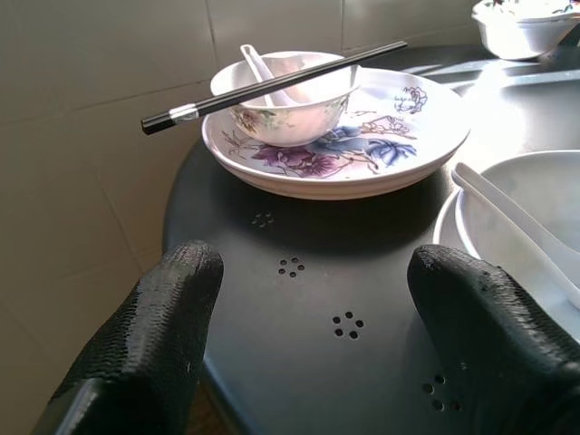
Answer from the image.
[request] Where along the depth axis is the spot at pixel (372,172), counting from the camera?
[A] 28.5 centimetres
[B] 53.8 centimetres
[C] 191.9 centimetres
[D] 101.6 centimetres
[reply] [A]
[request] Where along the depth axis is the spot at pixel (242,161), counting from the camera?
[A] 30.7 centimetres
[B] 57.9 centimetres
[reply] [A]
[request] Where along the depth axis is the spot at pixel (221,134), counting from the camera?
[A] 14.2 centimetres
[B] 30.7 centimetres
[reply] [B]
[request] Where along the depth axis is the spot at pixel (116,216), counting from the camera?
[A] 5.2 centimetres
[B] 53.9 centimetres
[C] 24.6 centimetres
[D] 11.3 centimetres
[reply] [B]
